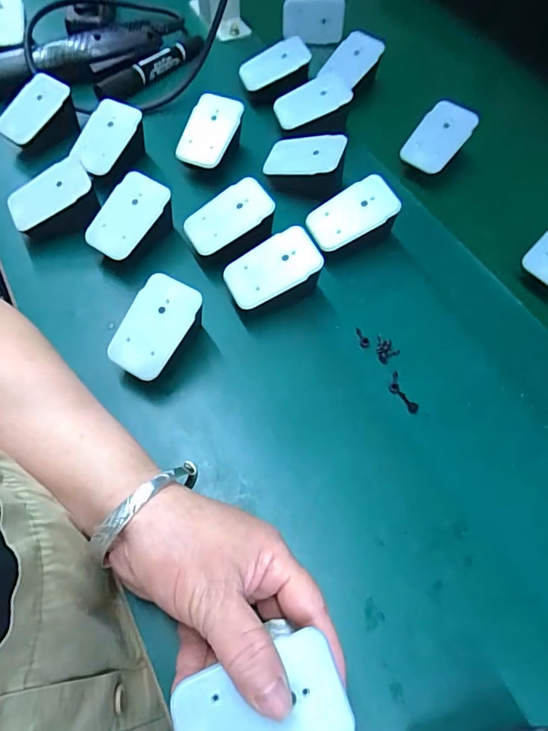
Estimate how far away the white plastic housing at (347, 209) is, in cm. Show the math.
Endpoints: (313, 238), (392, 190)
Physical size ~ 7.3 cm
Size in the image = sqrt((392 - 313)**2 + (238 - 190)**2) = 92 px
Focal length ~ 470 px
Distance = focal length * physical size / size in the image = 470 * 7.3 / 92 = 37.3 cm
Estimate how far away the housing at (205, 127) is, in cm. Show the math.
Endpoints: (226, 97), (194, 167)
Physical size ~ 6.8 cm
Size in the image = sqrt((226 - 194)**2 + (167 - 97)**2) = 77 px
Distance = focal length * physical size / size in the image = 470 * 6.8 / 77 = 41.5 cm
